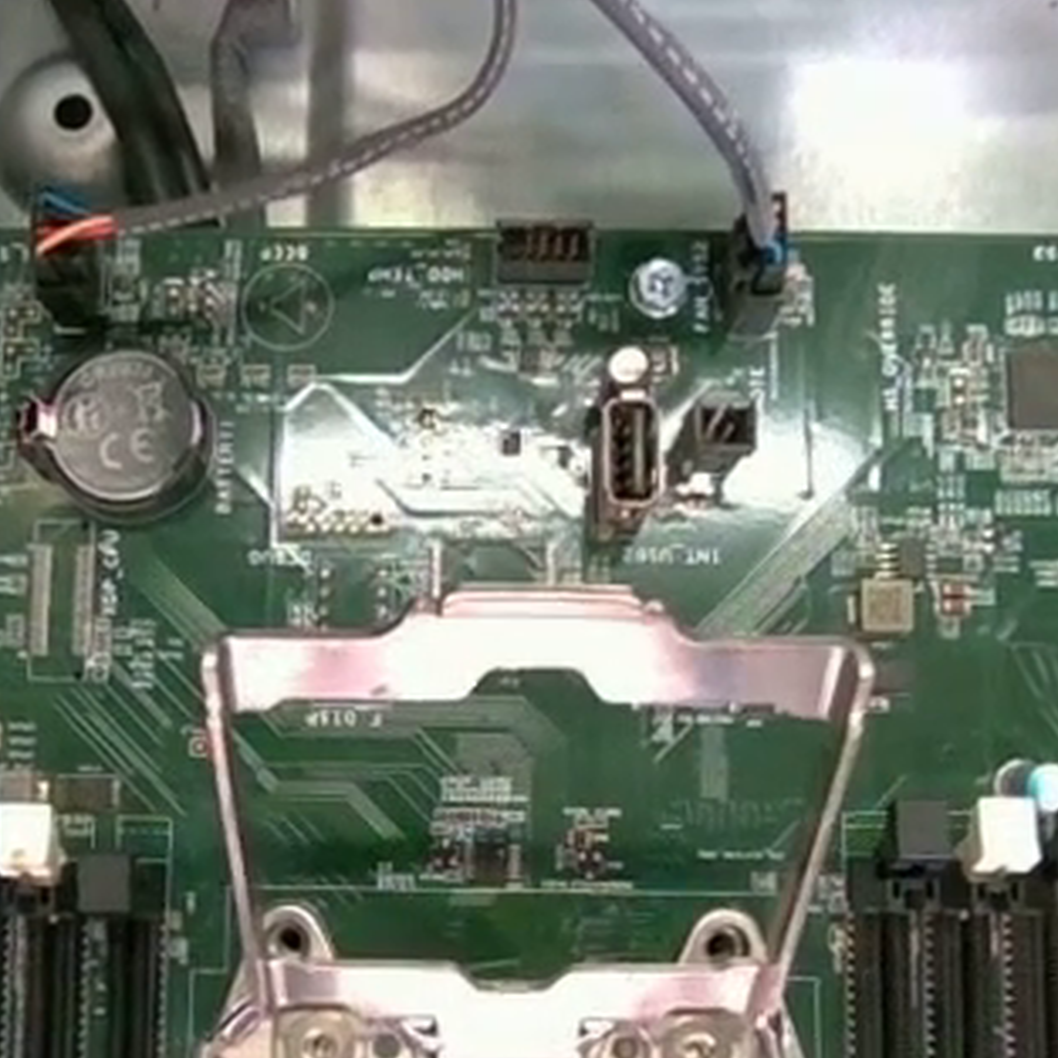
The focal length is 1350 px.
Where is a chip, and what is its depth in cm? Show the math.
Position in the image: (1049, 376)
Opposite edges: (1049, 346), (1049, 430)
Apparent size = 430 - 346 = 84 px
True size ≈ 1.2 cm
Distance = focal length · true size / apparent size = 1350 · 1.2 / 84 = 19.3 cm
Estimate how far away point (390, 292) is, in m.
0.181
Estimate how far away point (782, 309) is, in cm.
17.8
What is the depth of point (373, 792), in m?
0.174
